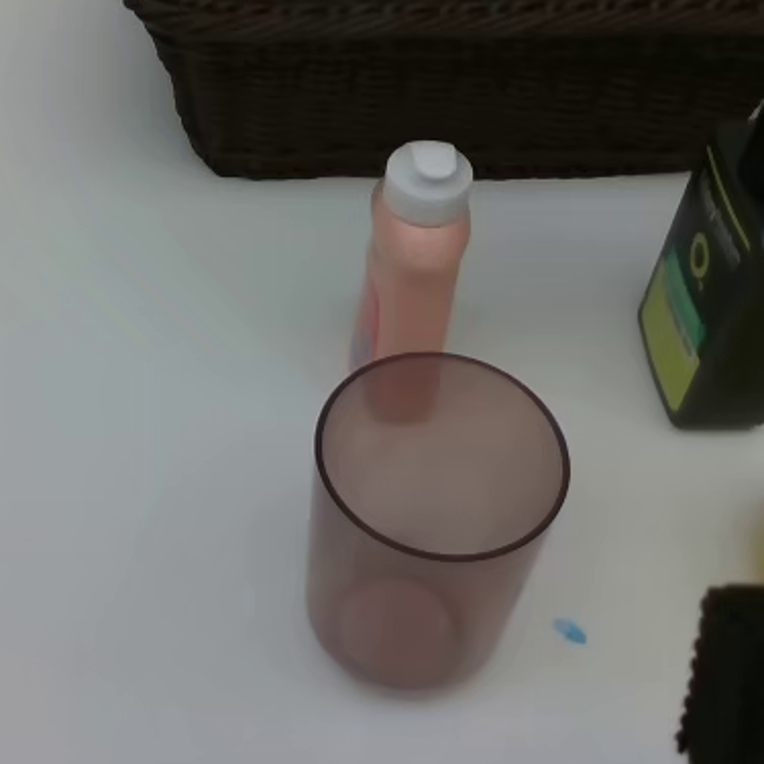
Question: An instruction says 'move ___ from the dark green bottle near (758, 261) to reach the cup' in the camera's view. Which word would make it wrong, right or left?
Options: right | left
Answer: right

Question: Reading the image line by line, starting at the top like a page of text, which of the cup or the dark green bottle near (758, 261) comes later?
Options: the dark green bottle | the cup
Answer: the cup

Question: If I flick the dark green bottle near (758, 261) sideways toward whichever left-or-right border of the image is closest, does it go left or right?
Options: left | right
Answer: right

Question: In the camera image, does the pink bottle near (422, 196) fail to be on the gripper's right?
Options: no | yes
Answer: no

